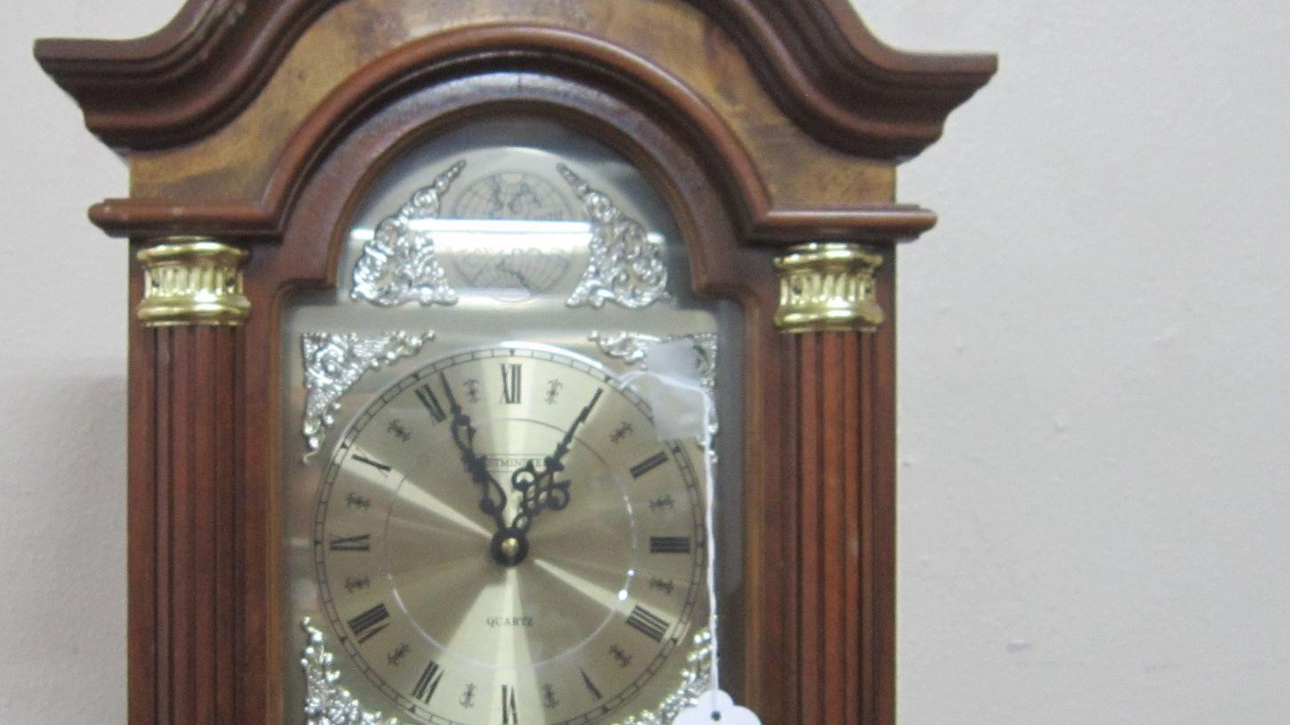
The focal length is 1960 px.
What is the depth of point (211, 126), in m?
0.533
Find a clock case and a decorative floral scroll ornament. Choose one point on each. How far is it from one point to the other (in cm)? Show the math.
Clock case: at (818, 487), depth ~ 53.4 cm
Decorative floral scroll ornament: at (406, 253), depth ~ 55.5 cm
Difference across the image ~ 13.1 cm
Depth difference = 55.5 - 53.4 = 2.1 cm
Straight-line distance = sqrt(difference across the image**2 + depth difference**2) = sqrt(13.1**2 + 2.1**2) = 13.3 cm
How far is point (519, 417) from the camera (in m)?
0.552
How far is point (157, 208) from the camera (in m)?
0.526
